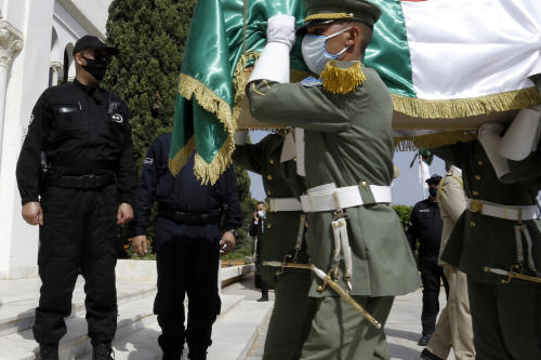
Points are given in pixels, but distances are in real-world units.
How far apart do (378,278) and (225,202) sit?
7.23ft

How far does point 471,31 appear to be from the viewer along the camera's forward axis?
10.0 feet

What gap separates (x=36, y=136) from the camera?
11.6ft

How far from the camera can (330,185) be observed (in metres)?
2.40

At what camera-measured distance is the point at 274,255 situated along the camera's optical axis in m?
2.90

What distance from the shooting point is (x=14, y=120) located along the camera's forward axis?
7880 mm

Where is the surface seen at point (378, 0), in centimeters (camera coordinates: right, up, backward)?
(54, 92, -299)

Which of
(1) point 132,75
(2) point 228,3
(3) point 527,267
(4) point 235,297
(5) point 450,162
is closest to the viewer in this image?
(2) point 228,3

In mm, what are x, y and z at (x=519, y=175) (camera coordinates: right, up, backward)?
(1315, 28, -3270)

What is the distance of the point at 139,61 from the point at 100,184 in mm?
10198

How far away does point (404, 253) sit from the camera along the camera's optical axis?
2458mm

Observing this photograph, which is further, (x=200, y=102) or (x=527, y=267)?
(x=527, y=267)

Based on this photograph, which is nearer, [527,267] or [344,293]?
[344,293]

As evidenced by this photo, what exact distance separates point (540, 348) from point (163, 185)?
8.32 ft

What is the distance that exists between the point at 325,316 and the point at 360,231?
0.36 metres

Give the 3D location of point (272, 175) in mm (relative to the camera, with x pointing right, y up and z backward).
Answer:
(2, 25, -3018)

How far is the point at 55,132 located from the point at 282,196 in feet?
5.20

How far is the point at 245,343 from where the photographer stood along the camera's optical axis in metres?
5.79

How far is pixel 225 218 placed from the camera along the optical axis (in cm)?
443

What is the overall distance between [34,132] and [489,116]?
2.69m

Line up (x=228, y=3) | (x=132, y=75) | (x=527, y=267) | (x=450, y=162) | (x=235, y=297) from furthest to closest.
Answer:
1. (x=132, y=75)
2. (x=235, y=297)
3. (x=450, y=162)
4. (x=527, y=267)
5. (x=228, y=3)

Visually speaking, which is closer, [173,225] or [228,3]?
[228,3]

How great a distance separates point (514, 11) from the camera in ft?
10.3
